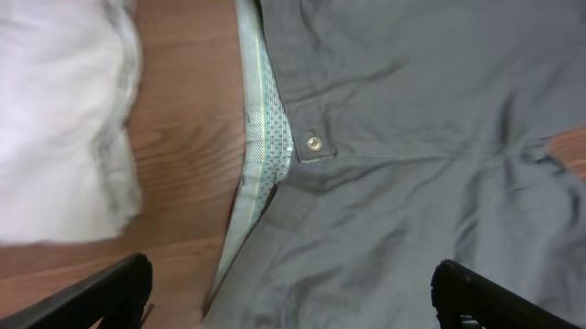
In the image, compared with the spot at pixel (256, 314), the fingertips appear higher.
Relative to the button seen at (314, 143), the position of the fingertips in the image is lower.
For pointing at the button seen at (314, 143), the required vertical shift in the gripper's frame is down.
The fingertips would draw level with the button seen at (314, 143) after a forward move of 247 millimetres.
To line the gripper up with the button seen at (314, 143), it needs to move 24 millimetres right.
